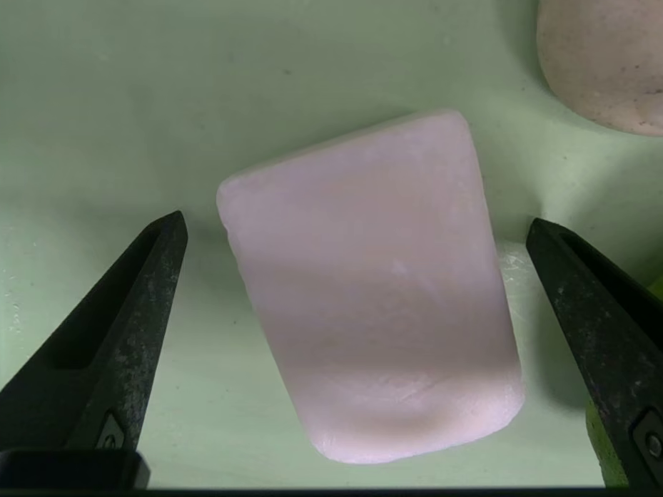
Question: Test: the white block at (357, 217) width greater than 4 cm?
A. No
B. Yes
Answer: B

